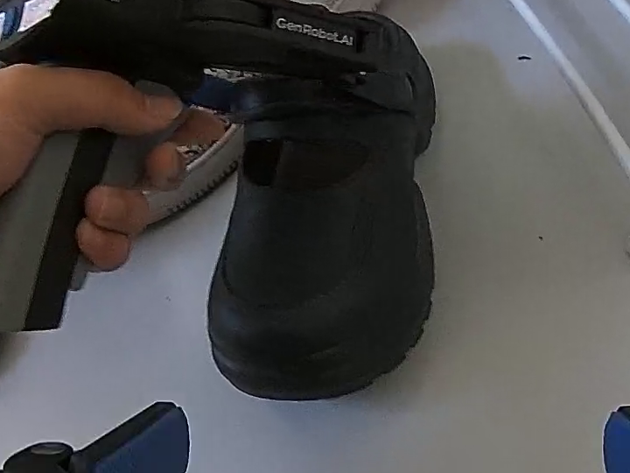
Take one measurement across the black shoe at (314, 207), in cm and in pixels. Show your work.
Real span ≈ 9.9 cm
Edges: (233, 207), (424, 208)
Apparent span = √((424 − 233)² + (208 − 207)²) = 191 px
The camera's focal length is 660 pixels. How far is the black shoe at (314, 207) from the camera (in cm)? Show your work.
Depth = focal length × real span ÷ apparent span = 660 × 9.9 ÷ 191 = 34.2 cm
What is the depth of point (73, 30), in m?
0.194
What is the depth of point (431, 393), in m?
0.338
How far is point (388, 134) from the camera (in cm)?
34.4
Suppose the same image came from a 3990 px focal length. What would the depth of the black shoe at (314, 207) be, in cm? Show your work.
Depth = focal length × real span ÷ apparent span = 3990 × 9.9 ÷ 191 = 206.8 cm
